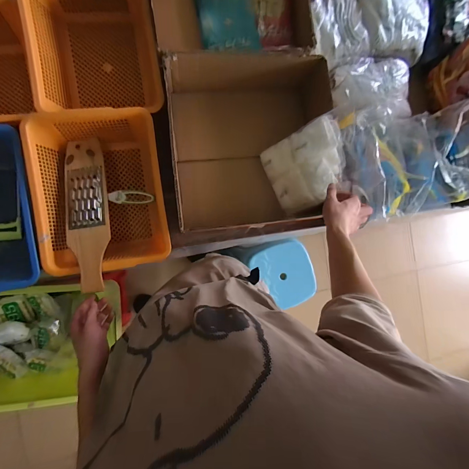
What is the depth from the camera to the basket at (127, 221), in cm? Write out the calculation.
Edges: (83, 109), (107, 271)
Actual size across the line of sight ≈ 42.0 cm
Size in pixels = sqrt((107 - 83)^2 + (271 - 109)^2) = 164 px
Focal length ≈ 270 px
Depth = focal length * actual size / size in pixels = 270 * 42.0 / 164 = 69.1 cm
